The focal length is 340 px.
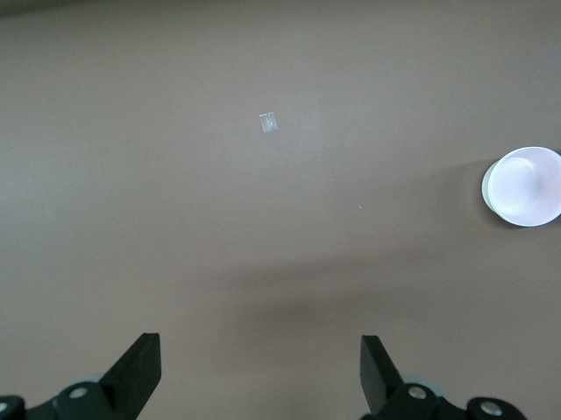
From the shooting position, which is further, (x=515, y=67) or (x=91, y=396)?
(x=515, y=67)

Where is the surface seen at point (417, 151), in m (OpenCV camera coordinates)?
(0.220, -0.102, 0.554)

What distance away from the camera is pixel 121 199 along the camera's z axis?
59.9 cm

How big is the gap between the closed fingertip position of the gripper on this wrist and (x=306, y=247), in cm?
42.3

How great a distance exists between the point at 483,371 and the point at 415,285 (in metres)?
0.19

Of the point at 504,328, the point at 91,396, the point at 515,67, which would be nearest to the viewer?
the point at 91,396

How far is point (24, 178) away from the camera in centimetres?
60.7

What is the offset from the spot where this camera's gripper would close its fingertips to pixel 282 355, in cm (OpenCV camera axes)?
(0.9, 19.3, 44.4)

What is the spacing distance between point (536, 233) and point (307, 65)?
467mm

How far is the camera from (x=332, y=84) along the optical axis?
55.2cm

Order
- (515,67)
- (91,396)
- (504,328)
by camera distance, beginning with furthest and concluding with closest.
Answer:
(504,328)
(515,67)
(91,396)

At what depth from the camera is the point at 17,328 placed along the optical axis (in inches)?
25.25

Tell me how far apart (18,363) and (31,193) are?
331 mm

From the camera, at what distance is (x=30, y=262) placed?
624 mm

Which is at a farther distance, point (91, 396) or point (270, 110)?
point (270, 110)

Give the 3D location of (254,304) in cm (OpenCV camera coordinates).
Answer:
(-5.1, 16.2, 60.2)

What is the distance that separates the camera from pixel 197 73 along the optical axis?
1.853 ft

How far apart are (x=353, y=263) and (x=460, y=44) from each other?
392 millimetres

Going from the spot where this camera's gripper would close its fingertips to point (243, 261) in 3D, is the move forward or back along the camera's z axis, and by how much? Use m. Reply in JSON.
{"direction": "forward", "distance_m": 0.431}

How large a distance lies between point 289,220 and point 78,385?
1.576 feet

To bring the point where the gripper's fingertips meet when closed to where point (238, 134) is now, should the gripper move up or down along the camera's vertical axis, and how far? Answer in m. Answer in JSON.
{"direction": "up", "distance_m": 0.196}

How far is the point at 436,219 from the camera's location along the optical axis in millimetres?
564

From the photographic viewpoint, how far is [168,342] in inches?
24.47

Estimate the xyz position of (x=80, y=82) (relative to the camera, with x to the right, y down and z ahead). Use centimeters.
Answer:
(-35.0, -22.7, 58.1)

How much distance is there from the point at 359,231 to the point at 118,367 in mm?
493

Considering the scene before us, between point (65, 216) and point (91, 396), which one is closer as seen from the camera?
point (91, 396)

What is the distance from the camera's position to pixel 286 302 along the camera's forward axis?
59.8 centimetres
